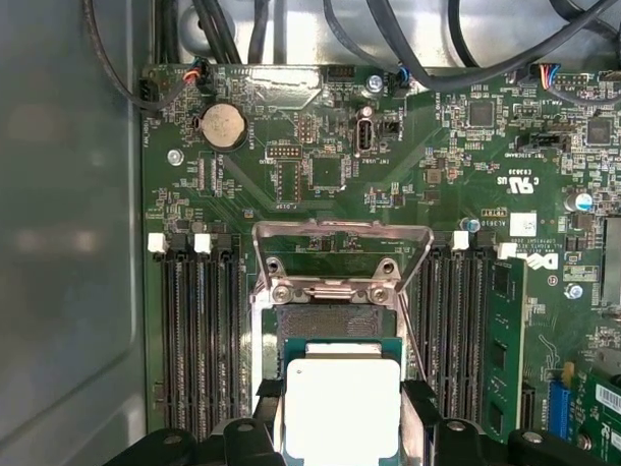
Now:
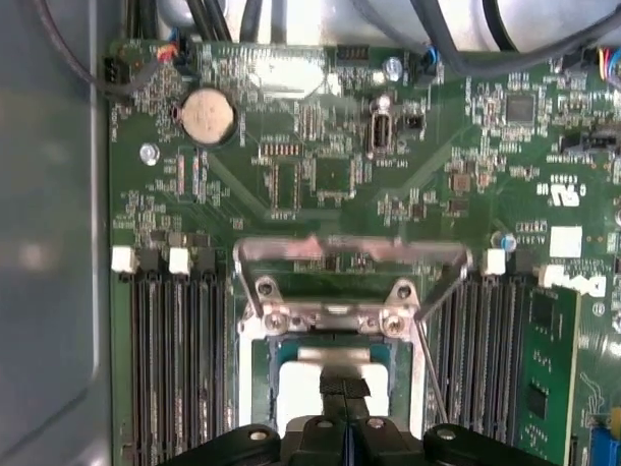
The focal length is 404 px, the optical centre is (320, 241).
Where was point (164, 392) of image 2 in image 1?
[189, 354]
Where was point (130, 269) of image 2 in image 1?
[162, 250]
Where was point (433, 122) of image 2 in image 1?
[409, 126]
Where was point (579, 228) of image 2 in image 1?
[534, 212]
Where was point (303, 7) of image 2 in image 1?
[300, 33]
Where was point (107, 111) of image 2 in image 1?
[140, 122]
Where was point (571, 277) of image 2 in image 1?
[528, 254]
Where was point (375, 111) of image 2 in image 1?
[360, 118]
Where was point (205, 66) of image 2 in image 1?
[220, 85]
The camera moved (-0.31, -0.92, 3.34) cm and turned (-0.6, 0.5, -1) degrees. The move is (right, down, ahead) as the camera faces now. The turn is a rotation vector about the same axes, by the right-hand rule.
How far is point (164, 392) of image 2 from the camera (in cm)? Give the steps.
In image 1: (189, 354)
Lens distortion: small
Without the rotation = (189, 354) rotated by (0.6, -0.5, 1) degrees = (184, 347)
Shift in y = 347 − 392 = -45 px
Pixels from centre = 347 − 241 = 106 px
Depth = (focal length × move down − pixels from centre × move ahead) / shift = (404 × (-0.92) − 106 × 3.34) / (-45) = (-371.68 − 354.04) / (-45) = -725.72 / (-45) = 16.1 cm
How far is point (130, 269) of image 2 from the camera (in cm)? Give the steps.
In image 1: (162, 250)
Lens distortion: small
Without the rotation = (162, 250) rotated by (0.6, -0.5, 1) degrees = (158, 243)
Shift in x = 158 − 130 = 28 px
Pixels from centre = 158 − 320 = -162 px
Depth = (focal length × move right − pixels from centre × move ahead) / shift = (404 × (-0.31) − (-162) × 3.34) / 28 = (-125.24 − (-541.08)) / 28 = 415.84 / 28 = 14.9 cm
